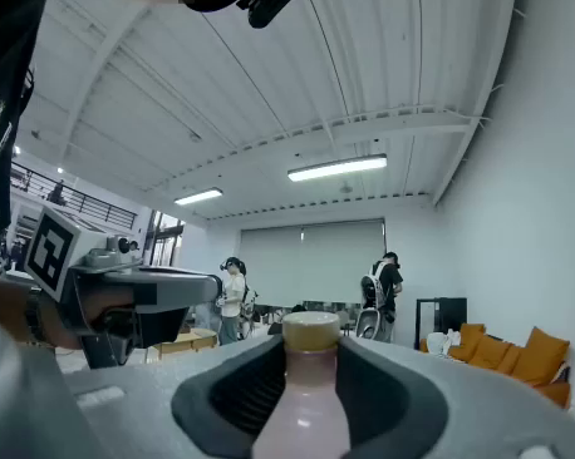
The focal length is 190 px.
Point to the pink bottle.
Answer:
(300, 429)

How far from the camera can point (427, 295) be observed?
9.092 ft

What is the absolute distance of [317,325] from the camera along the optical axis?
91mm

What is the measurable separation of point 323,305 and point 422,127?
11.636 ft

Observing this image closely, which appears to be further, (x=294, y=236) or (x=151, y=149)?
(x=294, y=236)

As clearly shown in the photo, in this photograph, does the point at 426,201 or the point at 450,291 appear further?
the point at 426,201

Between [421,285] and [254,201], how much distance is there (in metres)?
3.855

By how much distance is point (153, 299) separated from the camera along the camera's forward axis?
0.139 m

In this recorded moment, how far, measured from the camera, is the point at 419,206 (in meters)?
3.269

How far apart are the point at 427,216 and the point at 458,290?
61.34 inches

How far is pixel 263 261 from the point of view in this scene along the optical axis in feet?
15.494

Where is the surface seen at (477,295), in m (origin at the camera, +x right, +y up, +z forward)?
(2.399, -0.800, 1.628)

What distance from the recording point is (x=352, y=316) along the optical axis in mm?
3429

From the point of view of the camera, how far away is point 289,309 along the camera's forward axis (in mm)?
4090

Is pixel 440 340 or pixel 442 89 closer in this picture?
pixel 442 89

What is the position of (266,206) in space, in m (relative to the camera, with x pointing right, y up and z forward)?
(-0.493, 0.552, 4.485)

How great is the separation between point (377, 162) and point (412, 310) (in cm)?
271.2

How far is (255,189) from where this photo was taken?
3.765 metres
